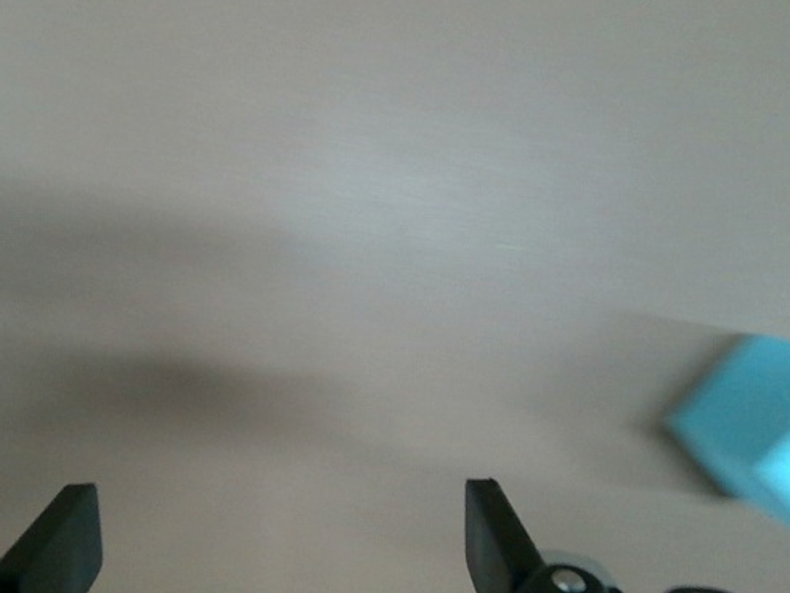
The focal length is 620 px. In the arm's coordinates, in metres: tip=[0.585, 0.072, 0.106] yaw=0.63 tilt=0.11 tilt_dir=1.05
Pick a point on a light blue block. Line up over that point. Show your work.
Light blue block: pixel (758, 421)
Spot straight below the gripper: (272, 380)
Offset right in the image: about 0.203 m
Offset up in the image: about -0.015 m
Image right, in the arm's axes = (cos(yaw), sin(yaw)) = (cos(0.63), sin(0.63)) = (0.808, 0.589)
Image up, in the arm's axes = (-sin(yaw), cos(yaw)) = (-0.589, 0.808)
Move = offset right * image right + offset up * image up = 0.203 * (0.808, 0.589) + (-0.015) * (-0.589, 0.808) = (0.173, 0.107) m
Target = tip + move = (0.585, 0.072) + (0.173, 0.107) = (0.758, 0.179) m
Length of the move = sqrt(0.173^2 + 0.107^2) = 0.203 m
Lined up before the move (within 0.02 m)? 0.203 >= 0.02, so no
